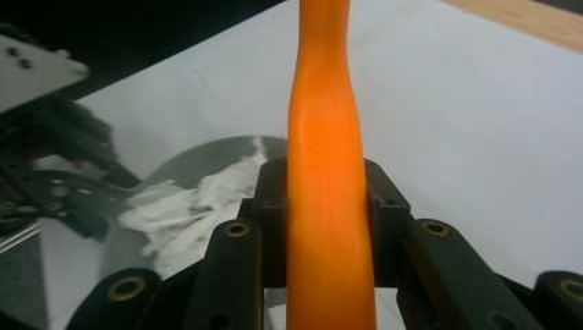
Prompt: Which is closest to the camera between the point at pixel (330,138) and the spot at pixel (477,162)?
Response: The point at pixel (330,138)

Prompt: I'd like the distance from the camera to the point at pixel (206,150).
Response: 24.5cm

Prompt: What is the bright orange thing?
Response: It looks like the handle of a tool or utensil.

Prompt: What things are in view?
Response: An orange handle, black gripper fingers, a grey round container with white material in it, another piece of robotic hardware and a white surface.

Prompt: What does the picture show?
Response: A black robot gripper holds a smooth orange handle-like object over a white surface, with a grey round container holding something white behind it.

